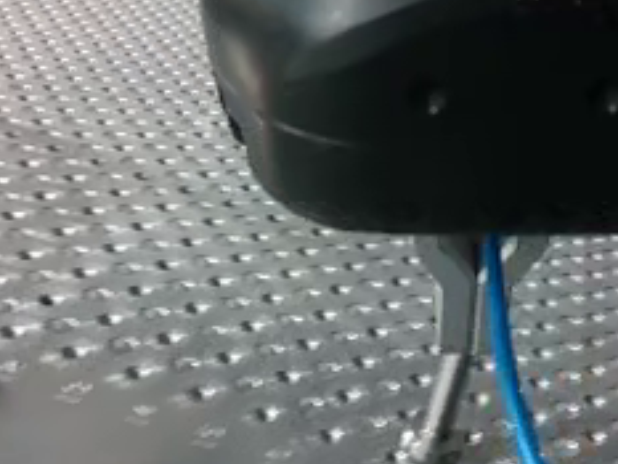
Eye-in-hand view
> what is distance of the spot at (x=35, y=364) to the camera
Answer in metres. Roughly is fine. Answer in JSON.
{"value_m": 0.24}
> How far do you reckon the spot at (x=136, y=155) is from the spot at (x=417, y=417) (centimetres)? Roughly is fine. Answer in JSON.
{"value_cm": 20}
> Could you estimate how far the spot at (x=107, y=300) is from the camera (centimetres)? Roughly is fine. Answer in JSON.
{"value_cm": 28}
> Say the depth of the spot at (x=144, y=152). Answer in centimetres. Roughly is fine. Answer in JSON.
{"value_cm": 38}
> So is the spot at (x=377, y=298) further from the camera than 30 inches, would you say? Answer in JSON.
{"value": false}
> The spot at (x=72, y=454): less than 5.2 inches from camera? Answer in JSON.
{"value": false}
